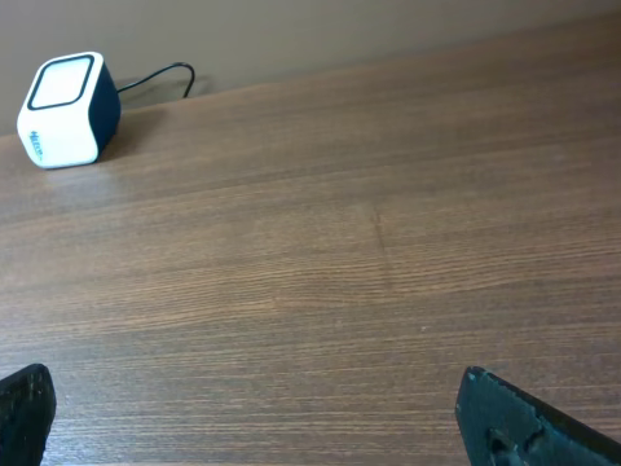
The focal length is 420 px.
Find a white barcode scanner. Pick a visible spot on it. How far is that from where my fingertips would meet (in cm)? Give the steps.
Where the fingertips would meet: at (255, 385), depth ≈ 9.5 cm
White barcode scanner: at (71, 109), depth ≈ 44.9 cm
Forward = object depth − fingertip depth = 44.9 − 9.5 = 35.4 cm
Right of the fingertips ≈ -19.8 cm
Down from the fingertips ≈ -16.6 cm
Distance = √(forward² + right² + down²) = √(35.4² + (-19.8)² + (-16.6)²) = 43.8 cm
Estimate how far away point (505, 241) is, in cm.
27.3
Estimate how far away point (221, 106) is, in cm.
52.4
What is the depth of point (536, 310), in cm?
23.2
